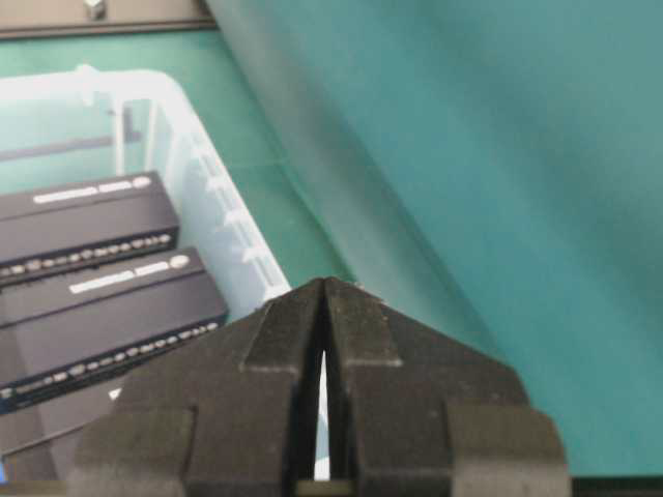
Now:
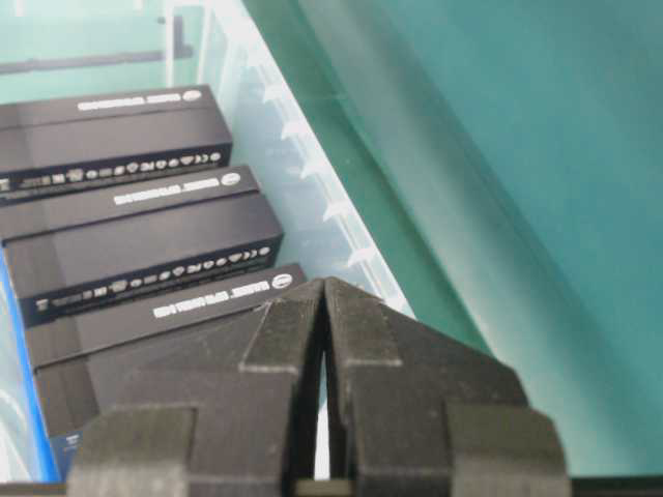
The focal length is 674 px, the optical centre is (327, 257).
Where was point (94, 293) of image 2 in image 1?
[54, 379]
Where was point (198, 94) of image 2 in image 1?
[147, 181]
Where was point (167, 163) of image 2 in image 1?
[119, 247]
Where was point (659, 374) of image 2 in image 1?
[573, 417]
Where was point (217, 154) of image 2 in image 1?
[165, 236]
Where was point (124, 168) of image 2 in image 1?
[79, 255]
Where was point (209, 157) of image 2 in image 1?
[159, 239]
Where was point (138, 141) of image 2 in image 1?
[91, 229]
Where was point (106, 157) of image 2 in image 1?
[62, 247]
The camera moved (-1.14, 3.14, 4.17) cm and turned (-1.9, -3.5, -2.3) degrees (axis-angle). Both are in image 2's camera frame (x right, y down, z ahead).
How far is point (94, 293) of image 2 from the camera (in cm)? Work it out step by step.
In image 1: (54, 379)
Lens distortion: small
With the camera's turn undone = (54, 379) rotated by (1.9, 3.5, 2.3) degrees = (98, 344)
Parallax in y = 344 - 293 = 51 px
Pixels from centre = 344 - 257 = 87 px
Depth = (focal length * move down - pixels from centre * move ahead) / parallax = (674 * 3.14 - 87 * 4.17) / 51 = (2116.36 - 362.79) / 51 = 1753.57 / 51 = 34.4 cm
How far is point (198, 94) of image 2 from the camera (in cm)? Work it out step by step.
In image 1: (147, 181)
Lens distortion: small
With the camera's turn undone = (147, 181) rotated by (1.9, 3.5, 2.3) degrees = (193, 153)
Parallax in y = 153 - 94 = 59 px
Pixels from centre = 153 - 257 = -104 px
Depth = (focal length * move down - pixels from centre * move ahead) / parallax = (674 * 3.14 - (-104) * 4.17) / 59 = (2116.36 - (-433.68)) / 59 = 2550.04 / 59 = 43.2 cm
